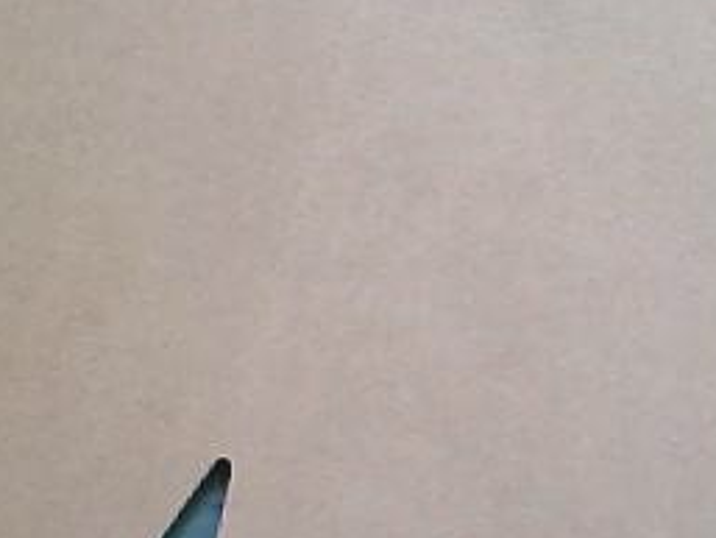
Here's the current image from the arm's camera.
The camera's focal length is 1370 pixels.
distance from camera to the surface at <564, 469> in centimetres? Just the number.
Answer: 27.4
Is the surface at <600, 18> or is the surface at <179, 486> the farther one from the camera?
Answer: surface at <600, 18>
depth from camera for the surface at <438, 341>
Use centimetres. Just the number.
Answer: 28.6
